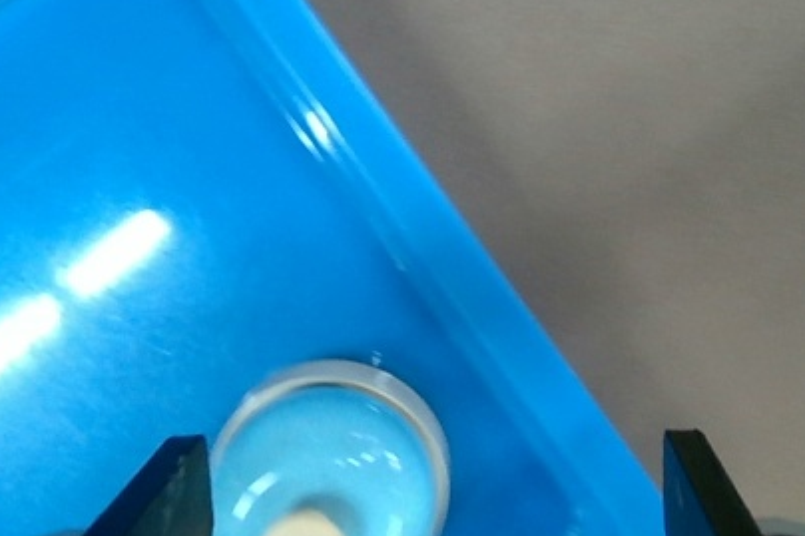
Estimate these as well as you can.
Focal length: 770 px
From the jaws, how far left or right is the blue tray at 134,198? 8.5 cm to the left.
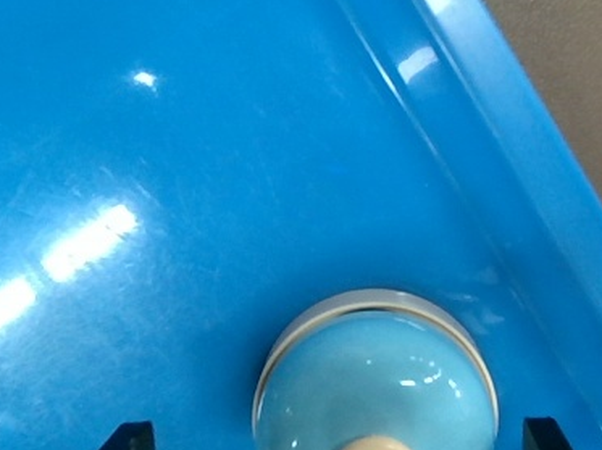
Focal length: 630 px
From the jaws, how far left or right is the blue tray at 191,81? 3.9 cm to the left.
